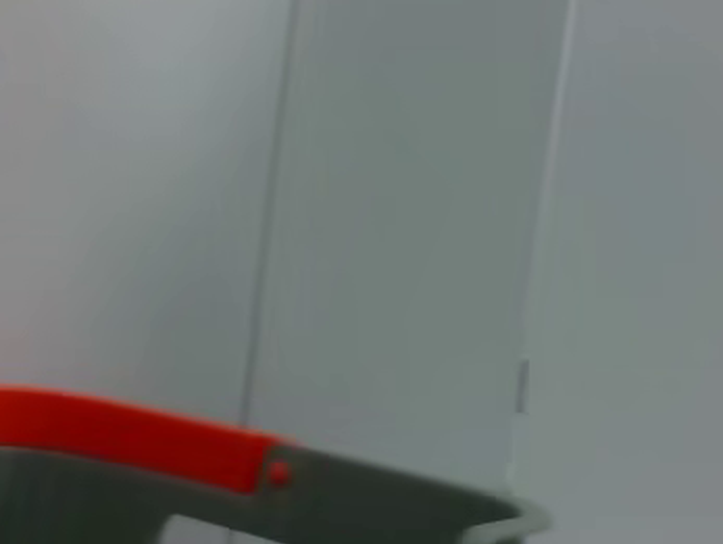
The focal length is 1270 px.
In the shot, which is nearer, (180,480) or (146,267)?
(180,480)

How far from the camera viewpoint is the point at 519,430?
1.026 meters

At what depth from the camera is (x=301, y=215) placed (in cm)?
71.4

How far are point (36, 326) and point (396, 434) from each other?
344 millimetres

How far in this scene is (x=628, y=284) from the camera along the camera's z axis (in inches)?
38.74

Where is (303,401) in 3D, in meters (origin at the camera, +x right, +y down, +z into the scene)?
(-0.034, 0.076, 0.737)

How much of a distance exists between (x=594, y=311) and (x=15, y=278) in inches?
22.20

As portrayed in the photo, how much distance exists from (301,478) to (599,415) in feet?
1.862

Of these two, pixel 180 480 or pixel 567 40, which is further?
pixel 567 40

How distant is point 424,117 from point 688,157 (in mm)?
250

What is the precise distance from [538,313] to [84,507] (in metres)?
0.576

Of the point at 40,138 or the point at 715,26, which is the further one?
the point at 715,26

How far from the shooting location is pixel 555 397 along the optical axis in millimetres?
1010

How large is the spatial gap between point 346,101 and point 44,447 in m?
0.308

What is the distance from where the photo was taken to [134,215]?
0.600 metres

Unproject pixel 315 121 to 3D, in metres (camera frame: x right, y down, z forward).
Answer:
(-0.026, -0.085, 0.715)

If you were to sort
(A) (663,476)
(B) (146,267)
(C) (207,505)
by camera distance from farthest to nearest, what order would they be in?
(A) (663,476), (B) (146,267), (C) (207,505)

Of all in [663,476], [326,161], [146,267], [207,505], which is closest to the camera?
[207,505]

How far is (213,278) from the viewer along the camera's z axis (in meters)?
0.655

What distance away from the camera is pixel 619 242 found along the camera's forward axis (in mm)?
989

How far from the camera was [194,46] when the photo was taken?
623mm

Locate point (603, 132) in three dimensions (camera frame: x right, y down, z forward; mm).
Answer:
(188, -109, 1003)

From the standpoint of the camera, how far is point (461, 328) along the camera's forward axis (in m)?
0.913
